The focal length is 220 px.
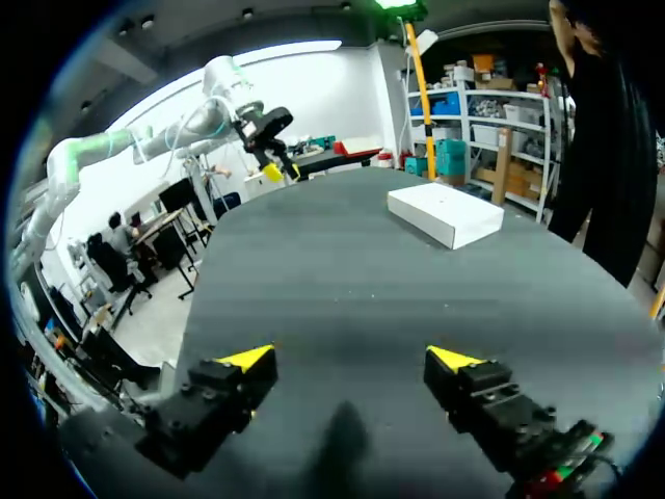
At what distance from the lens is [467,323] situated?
208 mm

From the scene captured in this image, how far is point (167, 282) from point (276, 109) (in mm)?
2684

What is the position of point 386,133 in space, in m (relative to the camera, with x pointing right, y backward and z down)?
(0.683, -3.235, -2.281)

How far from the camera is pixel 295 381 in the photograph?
0.626ft

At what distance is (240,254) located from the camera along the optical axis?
0.437 m

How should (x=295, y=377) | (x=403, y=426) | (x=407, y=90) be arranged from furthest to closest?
(x=407, y=90)
(x=295, y=377)
(x=403, y=426)

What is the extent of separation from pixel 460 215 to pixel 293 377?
336mm

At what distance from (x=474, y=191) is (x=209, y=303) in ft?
8.908

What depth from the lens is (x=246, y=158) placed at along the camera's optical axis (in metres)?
2.649

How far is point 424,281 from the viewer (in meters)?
0.276

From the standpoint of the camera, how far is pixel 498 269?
263 millimetres

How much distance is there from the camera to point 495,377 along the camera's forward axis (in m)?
0.057

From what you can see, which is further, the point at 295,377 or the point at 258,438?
the point at 295,377

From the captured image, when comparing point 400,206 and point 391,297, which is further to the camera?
point 400,206

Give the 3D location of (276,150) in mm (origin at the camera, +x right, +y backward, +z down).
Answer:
(-158, -428, -262)

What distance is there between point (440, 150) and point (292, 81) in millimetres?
2327

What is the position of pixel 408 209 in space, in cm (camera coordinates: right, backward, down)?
(11.8, -39.3, -10.6)

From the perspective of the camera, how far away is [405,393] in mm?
163

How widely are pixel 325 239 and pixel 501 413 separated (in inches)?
15.48

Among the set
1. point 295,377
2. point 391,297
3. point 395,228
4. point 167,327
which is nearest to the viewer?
point 295,377

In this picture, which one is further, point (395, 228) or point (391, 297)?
point (395, 228)

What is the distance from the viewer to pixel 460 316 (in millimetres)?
218

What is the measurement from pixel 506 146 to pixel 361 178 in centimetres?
189.5
